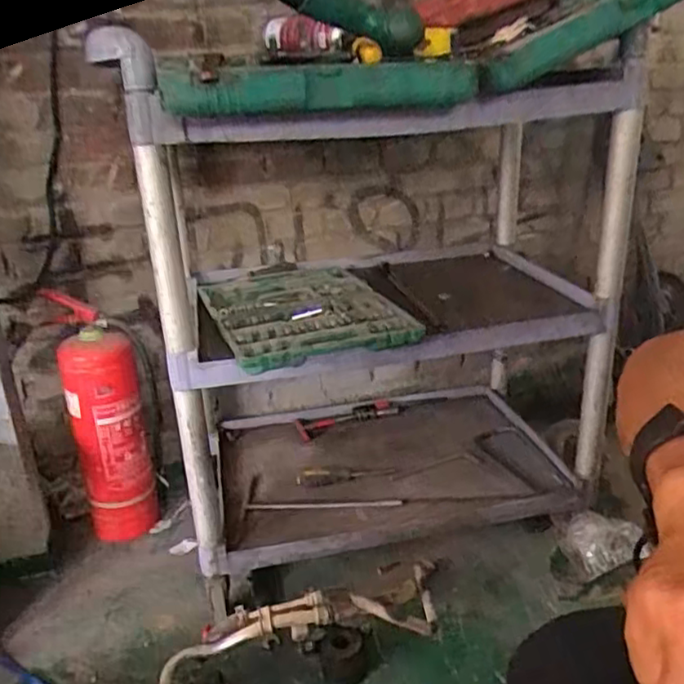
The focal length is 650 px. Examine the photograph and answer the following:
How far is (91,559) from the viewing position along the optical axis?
3.859 feet

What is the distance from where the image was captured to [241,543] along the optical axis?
1.052 m

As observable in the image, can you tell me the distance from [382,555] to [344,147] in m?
0.734

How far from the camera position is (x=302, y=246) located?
1.288m

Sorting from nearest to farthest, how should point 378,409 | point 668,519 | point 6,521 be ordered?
point 668,519
point 6,521
point 378,409

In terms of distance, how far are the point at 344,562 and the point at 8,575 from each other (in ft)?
1.912

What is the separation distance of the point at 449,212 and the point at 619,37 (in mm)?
654

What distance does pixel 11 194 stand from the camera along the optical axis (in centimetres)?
105.5

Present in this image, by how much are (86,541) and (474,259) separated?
3.047 feet

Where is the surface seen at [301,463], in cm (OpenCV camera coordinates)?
(-7.6, 22.8, 122.3)

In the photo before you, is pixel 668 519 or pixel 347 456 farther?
pixel 347 456

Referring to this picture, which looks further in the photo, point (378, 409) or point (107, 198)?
point (378, 409)

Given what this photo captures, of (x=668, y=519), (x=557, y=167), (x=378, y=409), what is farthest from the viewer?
(x=557, y=167)

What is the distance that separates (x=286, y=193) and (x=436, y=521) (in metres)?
0.659

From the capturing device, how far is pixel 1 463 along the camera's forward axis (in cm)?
106.1

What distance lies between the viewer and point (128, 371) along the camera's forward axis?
1.086 metres

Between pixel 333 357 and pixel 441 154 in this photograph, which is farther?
pixel 441 154

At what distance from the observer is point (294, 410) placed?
1.394m

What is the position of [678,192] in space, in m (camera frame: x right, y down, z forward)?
(0.942, -0.419, 1.816)

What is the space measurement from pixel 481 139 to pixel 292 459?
776 mm

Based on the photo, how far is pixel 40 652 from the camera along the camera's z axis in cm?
99.8

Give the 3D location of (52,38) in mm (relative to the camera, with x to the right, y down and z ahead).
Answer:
(-422, -443, 948)

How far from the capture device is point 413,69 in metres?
0.745
